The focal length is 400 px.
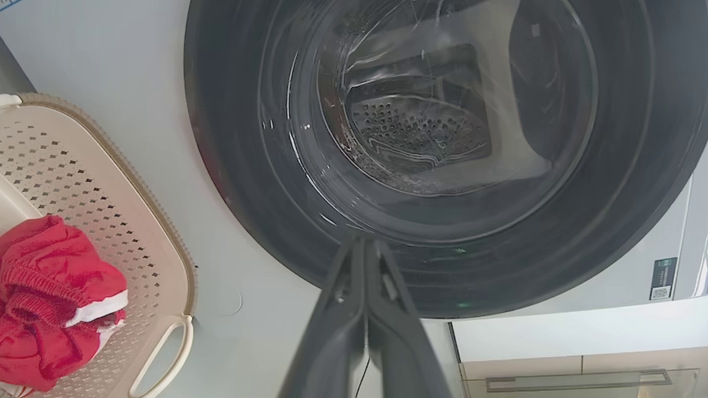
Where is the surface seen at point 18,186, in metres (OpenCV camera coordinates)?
(-0.339, -0.012, 0.398)

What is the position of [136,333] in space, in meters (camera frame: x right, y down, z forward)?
(-0.224, 0.140, 0.419)

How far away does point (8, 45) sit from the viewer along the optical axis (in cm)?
38.6

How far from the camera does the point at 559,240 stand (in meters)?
0.38

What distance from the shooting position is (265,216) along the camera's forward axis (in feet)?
1.35

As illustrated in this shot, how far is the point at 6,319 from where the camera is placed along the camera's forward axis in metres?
0.31

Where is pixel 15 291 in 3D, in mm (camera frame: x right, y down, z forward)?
(-264, 72, 311)

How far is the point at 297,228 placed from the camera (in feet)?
1.39

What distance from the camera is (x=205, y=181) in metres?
0.45

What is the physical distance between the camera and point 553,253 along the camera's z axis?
1.247ft

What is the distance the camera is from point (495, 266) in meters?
0.40

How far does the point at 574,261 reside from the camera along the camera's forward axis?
14.70 inches
